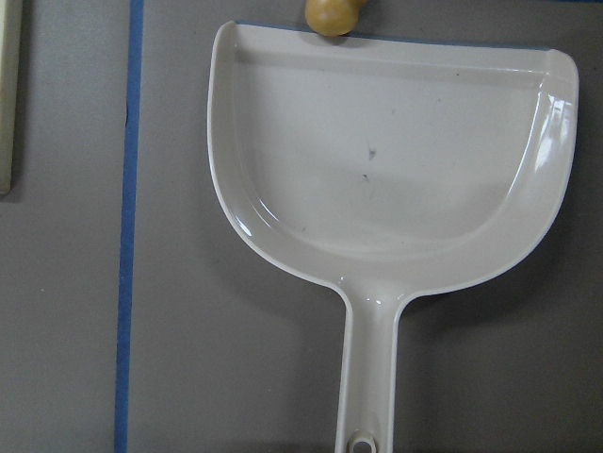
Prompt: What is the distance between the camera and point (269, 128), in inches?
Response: 12.1 in

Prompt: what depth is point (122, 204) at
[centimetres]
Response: 31.7 cm

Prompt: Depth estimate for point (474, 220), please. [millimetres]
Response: 303 mm

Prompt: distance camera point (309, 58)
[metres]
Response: 0.305 m

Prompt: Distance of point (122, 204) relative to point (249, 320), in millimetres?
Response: 124 mm

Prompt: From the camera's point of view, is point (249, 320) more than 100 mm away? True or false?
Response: True

